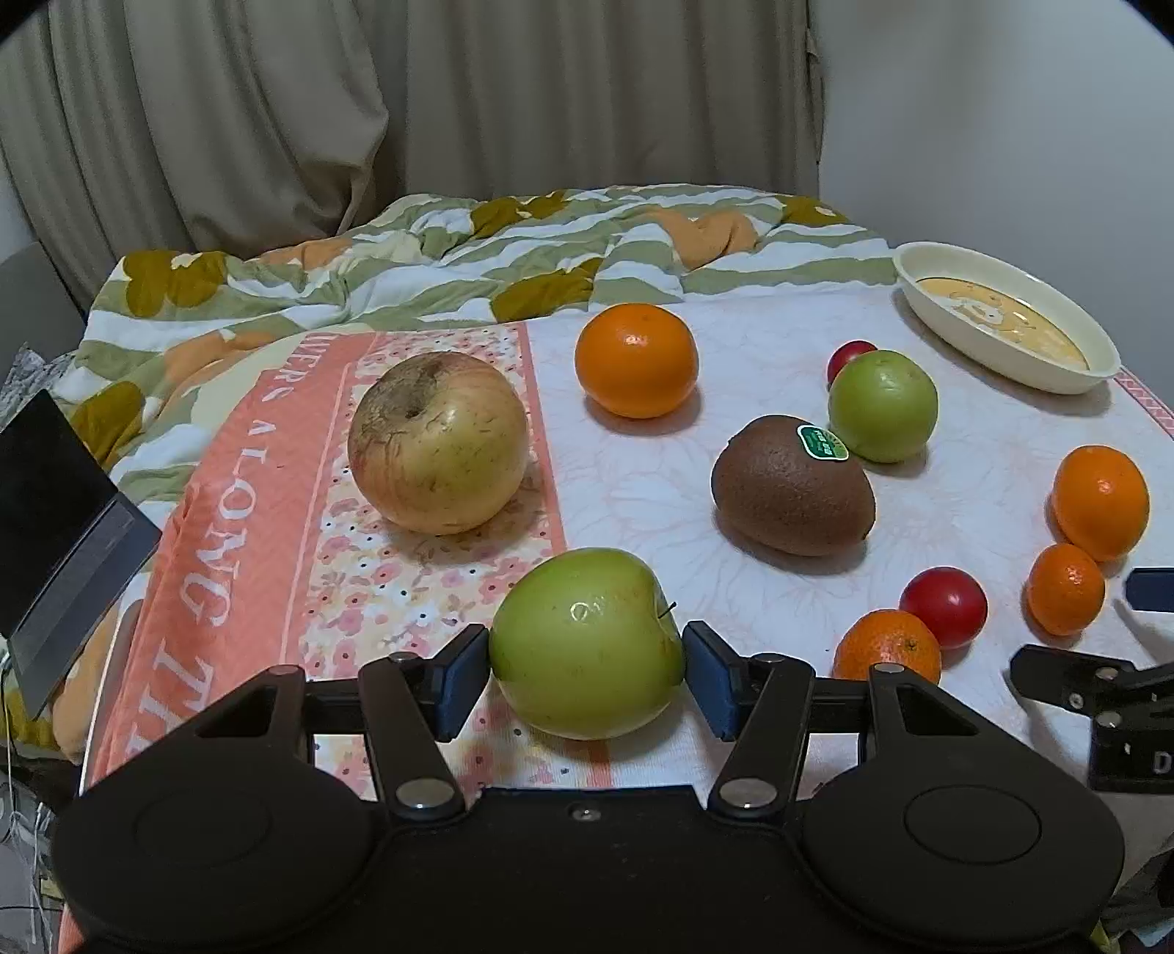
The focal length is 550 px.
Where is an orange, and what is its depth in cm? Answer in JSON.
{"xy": [633, 352], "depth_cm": 23.5}
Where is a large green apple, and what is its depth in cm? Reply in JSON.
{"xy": [585, 643], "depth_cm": 12.9}
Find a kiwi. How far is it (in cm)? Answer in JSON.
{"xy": [789, 485], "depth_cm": 18.0}
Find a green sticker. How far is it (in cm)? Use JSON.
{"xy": [821, 442], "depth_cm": 18.5}
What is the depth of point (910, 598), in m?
0.163
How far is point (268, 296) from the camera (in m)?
0.780
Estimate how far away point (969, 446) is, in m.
0.238
